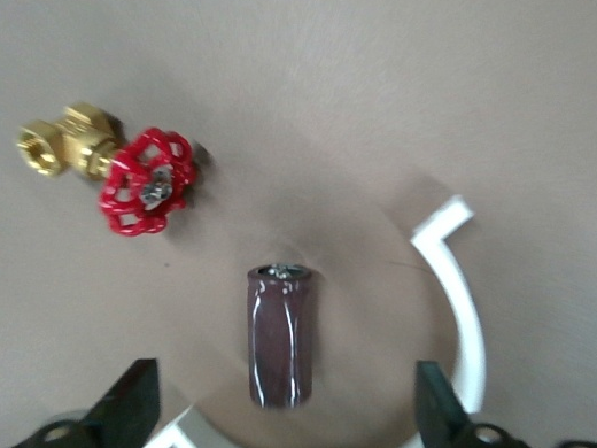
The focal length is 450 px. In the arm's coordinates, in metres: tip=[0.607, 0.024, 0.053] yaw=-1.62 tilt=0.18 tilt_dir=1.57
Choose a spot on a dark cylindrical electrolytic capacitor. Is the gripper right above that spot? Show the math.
Dark cylindrical electrolytic capacitor: pixel (279, 334)
Spot straight below the gripper: (309, 342)
Error right in the picture ~ -0.012 m
Error up in the picture ~ 0.006 m
Picture right, in the arm's axes = (cos(yaw), sin(yaw)) = (cos(-1.62), sin(-1.62)) = (-0.049, -0.999)
Picture up, in the arm's axes = (-sin(yaw), cos(yaw)) = (0.999, -0.049)
Move = error right * picture right + error up * picture up = -0.012 * (-0.049, -0.999) + 0.006 * (0.999, -0.049) = (0.007, 0.012) m
New position = tip + move = (0.607, 0.024) + (0.007, 0.012) = (0.614, 0.036) m
Distance to move = sqrt(0.007**2 + 0.012**2) = 0.014 m
Lined up (within 0.02 m)? 0.014 < 0.02, so yes
